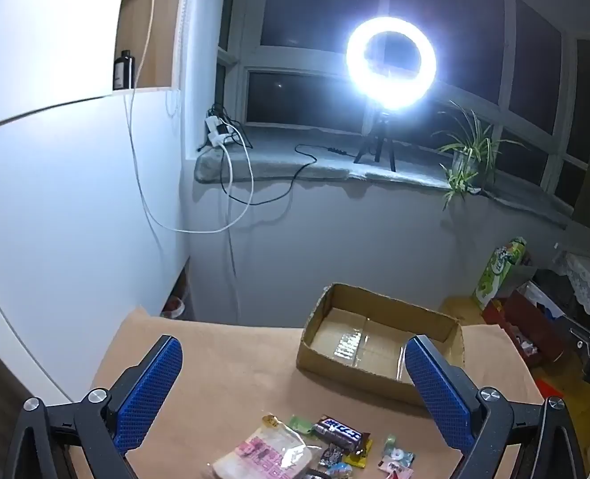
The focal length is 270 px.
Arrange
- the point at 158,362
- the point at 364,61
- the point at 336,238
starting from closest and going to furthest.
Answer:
the point at 158,362
the point at 364,61
the point at 336,238

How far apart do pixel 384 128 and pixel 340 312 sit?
21.94 inches

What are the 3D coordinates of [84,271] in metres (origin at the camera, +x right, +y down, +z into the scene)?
(-0.314, 0.041, 0.316)

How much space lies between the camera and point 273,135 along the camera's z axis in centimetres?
110.7

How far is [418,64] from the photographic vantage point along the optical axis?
630 millimetres

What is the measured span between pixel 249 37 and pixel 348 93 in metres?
0.607

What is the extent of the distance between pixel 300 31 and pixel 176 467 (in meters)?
1.645

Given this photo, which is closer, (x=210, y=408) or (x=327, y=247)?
(x=210, y=408)

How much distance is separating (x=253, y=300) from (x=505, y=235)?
3.264 ft

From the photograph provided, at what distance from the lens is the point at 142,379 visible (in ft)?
0.236

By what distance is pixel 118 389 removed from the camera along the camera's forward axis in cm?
6.5

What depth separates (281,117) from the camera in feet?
4.526

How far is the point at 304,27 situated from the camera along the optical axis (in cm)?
110.7

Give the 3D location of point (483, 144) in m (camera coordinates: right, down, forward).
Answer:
(0.598, -0.314, 0.680)

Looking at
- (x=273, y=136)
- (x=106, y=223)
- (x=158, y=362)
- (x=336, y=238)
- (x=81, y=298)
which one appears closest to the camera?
(x=158, y=362)

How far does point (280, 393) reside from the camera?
1.135 ft

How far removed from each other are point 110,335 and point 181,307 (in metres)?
0.413

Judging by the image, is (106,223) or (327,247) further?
(327,247)

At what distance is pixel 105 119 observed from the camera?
0.325 m

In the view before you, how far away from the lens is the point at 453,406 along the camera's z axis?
0.207 feet

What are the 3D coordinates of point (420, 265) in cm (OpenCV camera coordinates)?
(43.6, 8.5, 87.8)

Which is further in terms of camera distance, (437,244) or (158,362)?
(437,244)

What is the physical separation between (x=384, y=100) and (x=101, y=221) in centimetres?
75.6
